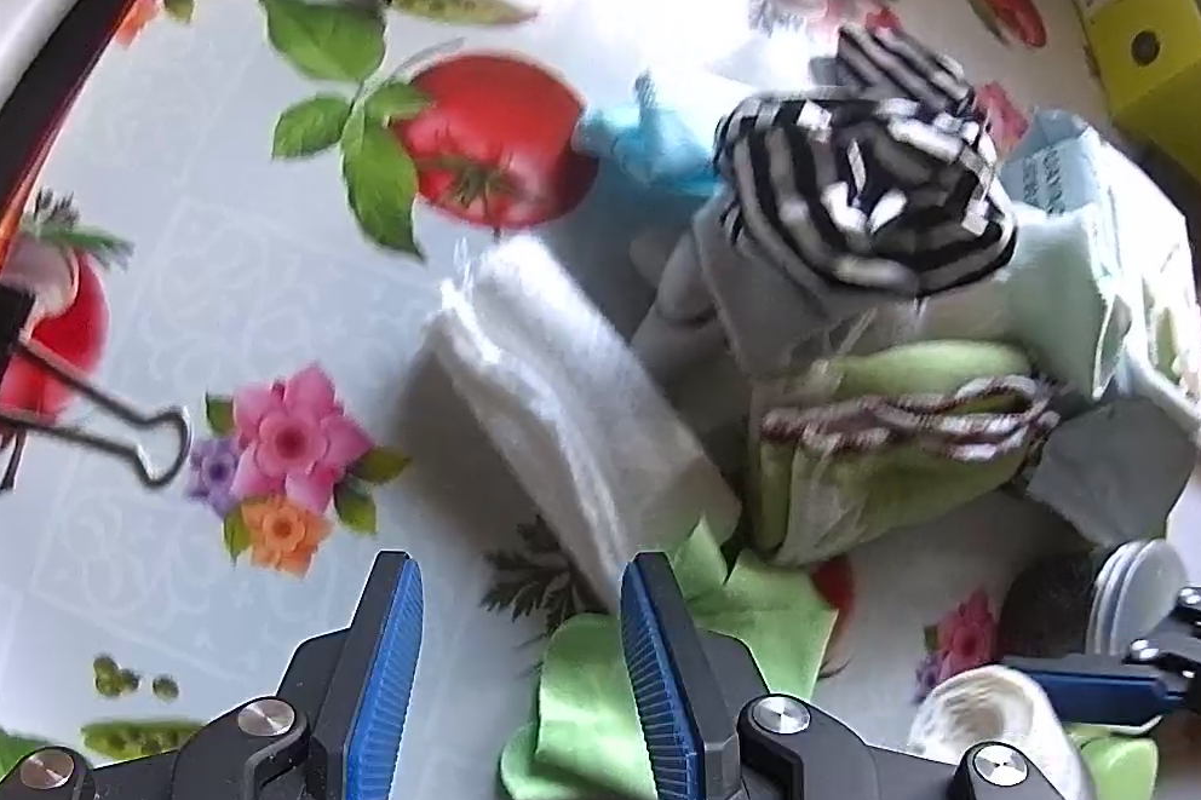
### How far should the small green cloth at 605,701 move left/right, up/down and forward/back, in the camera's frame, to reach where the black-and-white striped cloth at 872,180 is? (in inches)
2.3 to the right, 5.3 up, 1.5 back

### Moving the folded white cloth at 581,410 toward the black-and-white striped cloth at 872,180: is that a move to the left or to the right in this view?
right

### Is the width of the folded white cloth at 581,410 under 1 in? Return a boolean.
false

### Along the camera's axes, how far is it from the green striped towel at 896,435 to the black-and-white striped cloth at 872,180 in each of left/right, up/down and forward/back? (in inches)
1.0 to the left, 2.4 up, 1.4 back

